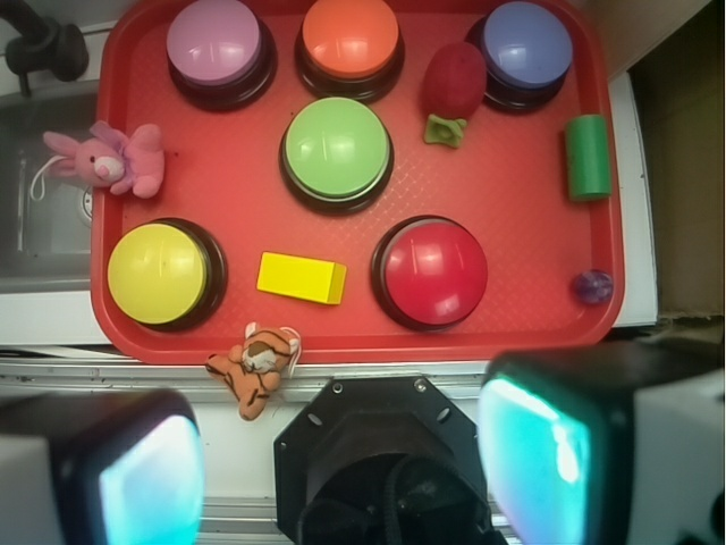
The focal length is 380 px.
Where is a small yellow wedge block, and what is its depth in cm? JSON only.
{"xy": [301, 277], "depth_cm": 27.0}
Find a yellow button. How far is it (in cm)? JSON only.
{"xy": [160, 273], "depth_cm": 25.0}
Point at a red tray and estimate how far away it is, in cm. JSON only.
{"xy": [511, 227], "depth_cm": 28.9}
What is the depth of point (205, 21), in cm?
26.2
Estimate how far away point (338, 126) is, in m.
0.259
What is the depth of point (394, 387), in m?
0.268
